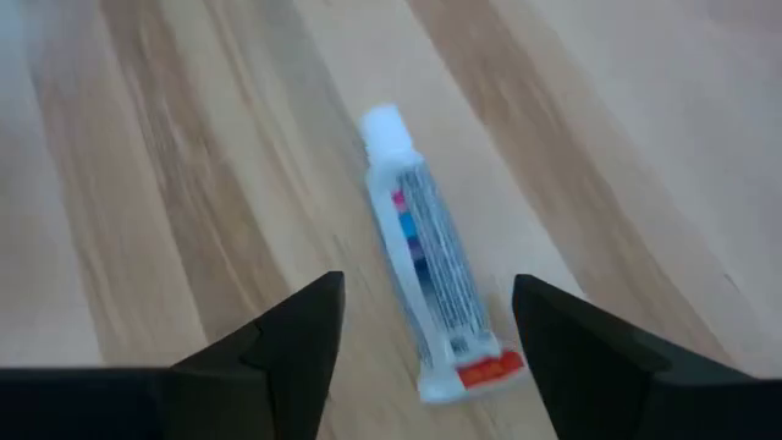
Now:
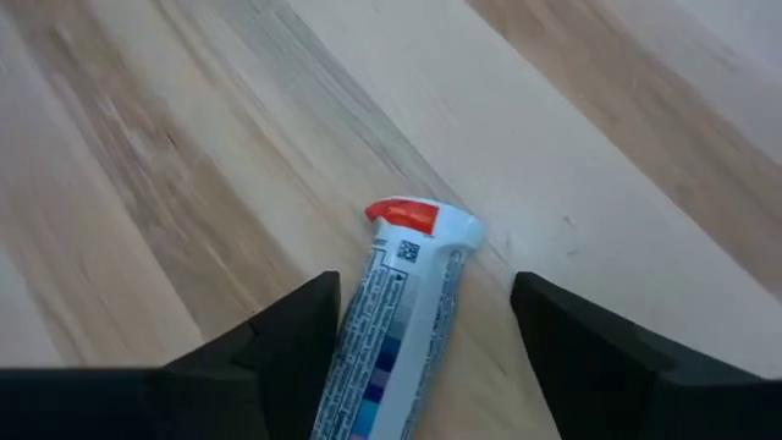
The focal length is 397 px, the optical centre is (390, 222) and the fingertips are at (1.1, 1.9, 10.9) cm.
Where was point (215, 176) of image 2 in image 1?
[232, 178]
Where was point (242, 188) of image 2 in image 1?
[249, 195]
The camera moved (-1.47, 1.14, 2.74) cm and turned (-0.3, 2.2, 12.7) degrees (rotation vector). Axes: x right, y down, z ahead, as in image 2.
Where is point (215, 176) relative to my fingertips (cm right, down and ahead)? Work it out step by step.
In image 1: (232, 178)
Lens distortion: small
Without the rotation = (232, 178) rotated by (0.3, -2.2, -12.7) degrees = (208, 213)
Disparity in y = 213 - 176 = 37 px
Pixels from centre = 213 - 222 = -9 px
Depth = (focal length · move down - pixels from centre · move ahead) / disparity = (397 · 1.14 - (-9) · 2.74) / 37 = (452.58 - (-24.66)) / 37 = 477.24 / 37 = 12.9 cm
Right of the camera = (x - centre x) · depth / focal length = (215 - 390) · 12.9 / 397 = -5.7 cm
Down from the camera = (y - centre y) · depth / focal length = (176 - 222) · 12.9 / 397 = -1.5 cm
From the fingertips = (right, down, depth) - fingertips = (-5.7, -1.5, 12.9) - (1.1, 1.9, 10.9) = (-6.8, -3.4, 2.0) cm
Would the fingertips close on that exact spot? no
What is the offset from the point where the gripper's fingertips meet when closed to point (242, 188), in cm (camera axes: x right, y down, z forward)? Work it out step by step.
In image 1: (249, 195)
Lens distortion: small
Without the rotation = (249, 195) rotated by (0.3, -2.2, -12.7) degrees = (229, 226)
Disparity in y = 226 - 188 = 38 px
Pixels from centre = 226 - 222 = 4 px
Depth = (focal length · move down - pixels from centre · move ahead) / disparity = (397 · 1.14 - 4 · 2.74) / 38 = (452.58 - 10.96) / 38 = 441.62 / 38 = 11.6 cm
Right of the camera = (x - centre x) · depth / focal length = (242 - 390) · 11.6 / 397 = -4.3 cm
Down from the camera = (y - centre y) · depth / focal length = (188 - 222) · 11.6 / 397 = -1.0 cm
From the fingertips = (right, down, depth) - fingertips = (-4.3, -1.0, 11.6) - (1.1, 1.9, 10.9) = (-5.4, -2.9, 0.7) cm
Would the fingertips close on that exact spot? no
